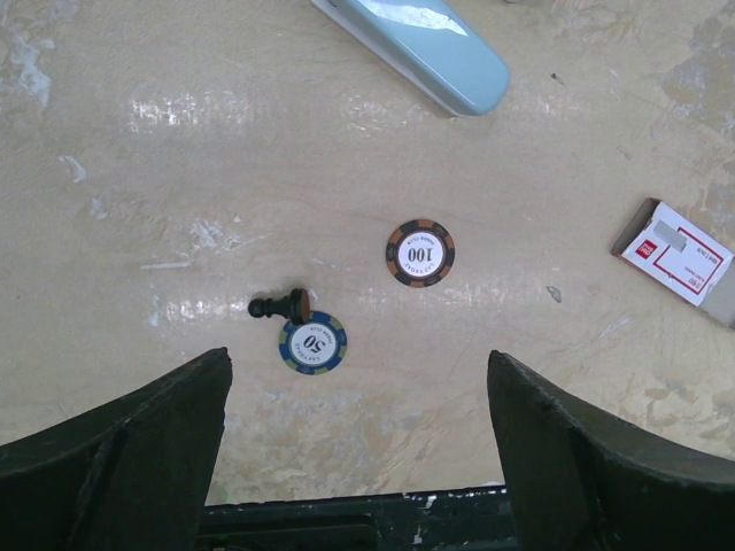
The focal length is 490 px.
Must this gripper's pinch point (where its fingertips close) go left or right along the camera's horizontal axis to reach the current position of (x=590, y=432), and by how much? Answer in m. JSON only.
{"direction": "right", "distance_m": 0.041}

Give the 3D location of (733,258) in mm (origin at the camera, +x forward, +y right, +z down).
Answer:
(304, 234, -11)

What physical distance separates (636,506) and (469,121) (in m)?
0.235

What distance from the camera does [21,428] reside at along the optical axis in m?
0.290

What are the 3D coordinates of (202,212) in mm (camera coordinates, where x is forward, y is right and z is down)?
(266, -88, -33)

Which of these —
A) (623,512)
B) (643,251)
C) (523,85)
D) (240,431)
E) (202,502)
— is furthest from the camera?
(240,431)

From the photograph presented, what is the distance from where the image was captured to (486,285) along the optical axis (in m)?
0.295

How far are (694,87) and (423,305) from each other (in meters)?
0.199

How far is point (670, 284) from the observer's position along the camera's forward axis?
11.57 inches

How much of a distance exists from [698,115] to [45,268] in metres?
0.375

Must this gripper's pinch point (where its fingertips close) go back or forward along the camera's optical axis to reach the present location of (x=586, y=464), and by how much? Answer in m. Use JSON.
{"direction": "back", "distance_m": 0.072}

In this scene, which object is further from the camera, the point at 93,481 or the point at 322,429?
the point at 322,429

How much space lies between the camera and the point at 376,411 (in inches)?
12.24

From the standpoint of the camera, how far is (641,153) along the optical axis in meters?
0.281

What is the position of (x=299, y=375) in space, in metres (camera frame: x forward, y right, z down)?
(0.298, -0.041, 0.061)

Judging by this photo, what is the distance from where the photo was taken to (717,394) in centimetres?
33.6

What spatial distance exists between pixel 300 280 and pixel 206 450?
0.162 meters

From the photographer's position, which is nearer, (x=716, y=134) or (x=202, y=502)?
(x=202, y=502)

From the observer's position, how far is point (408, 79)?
253 mm

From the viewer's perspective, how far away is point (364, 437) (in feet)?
1.035

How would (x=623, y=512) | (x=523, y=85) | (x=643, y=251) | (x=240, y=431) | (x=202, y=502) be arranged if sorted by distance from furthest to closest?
1. (x=240, y=431)
2. (x=643, y=251)
3. (x=523, y=85)
4. (x=202, y=502)
5. (x=623, y=512)

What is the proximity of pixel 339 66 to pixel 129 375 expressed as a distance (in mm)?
209

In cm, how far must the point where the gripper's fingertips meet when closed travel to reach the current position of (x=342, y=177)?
14.4

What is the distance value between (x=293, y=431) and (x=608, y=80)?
0.276 m

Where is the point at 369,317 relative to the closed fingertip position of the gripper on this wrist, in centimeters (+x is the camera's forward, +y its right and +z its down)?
(14.4, 0.4, -0.1)

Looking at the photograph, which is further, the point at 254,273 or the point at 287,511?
the point at 287,511

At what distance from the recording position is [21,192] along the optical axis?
0.835 feet
